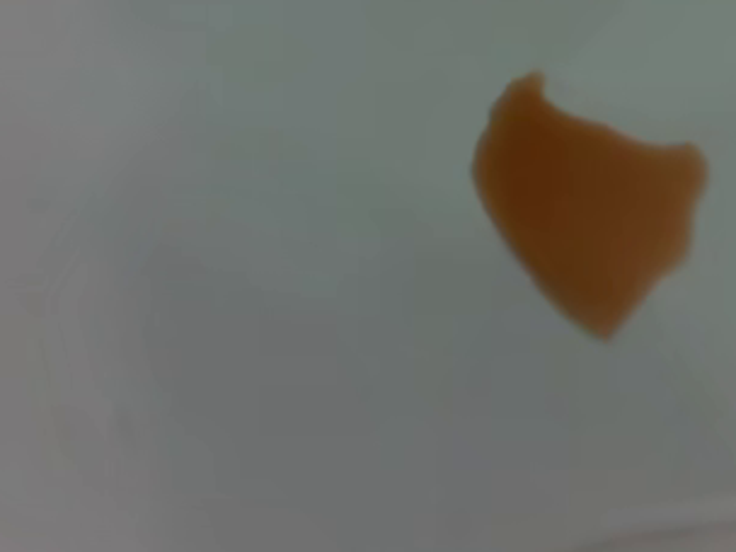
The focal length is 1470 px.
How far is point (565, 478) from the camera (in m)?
0.253
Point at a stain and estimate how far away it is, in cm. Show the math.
Pixel: (591, 204)
Opposite edges: (474, 163), (684, 258)
Size in pixels = sqrt((684 - 474)^2 + (258 - 163)^2) = 230 px
Actual size: about 4.4 cm
Distance from the camera = focal length * actual size / size in pixels = 1470 * 4.4 / 230 = 28.1 cm
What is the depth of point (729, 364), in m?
0.271
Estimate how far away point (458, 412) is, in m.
0.256
